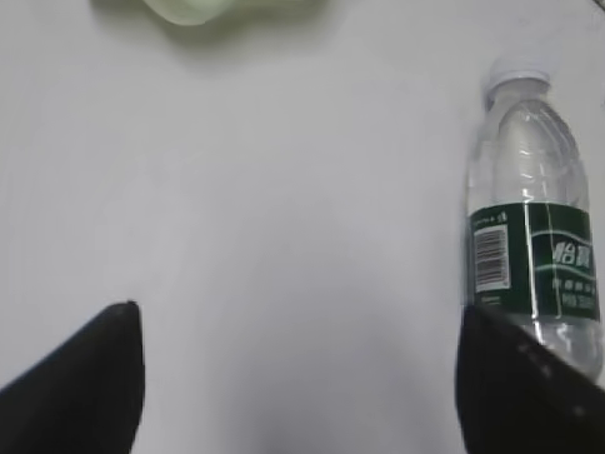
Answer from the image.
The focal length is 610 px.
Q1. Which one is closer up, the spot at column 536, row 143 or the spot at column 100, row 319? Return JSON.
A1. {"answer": "spot at column 100, row 319"}

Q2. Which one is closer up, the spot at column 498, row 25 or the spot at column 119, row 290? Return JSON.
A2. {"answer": "spot at column 119, row 290"}

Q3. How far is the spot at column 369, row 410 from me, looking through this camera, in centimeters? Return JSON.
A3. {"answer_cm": 32.6}

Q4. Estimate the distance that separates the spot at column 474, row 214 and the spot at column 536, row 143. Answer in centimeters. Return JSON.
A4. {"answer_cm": 4.9}

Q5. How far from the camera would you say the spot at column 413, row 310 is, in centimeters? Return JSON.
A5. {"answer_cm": 34.2}

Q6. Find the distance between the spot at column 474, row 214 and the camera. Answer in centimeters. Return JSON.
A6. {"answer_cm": 32.8}

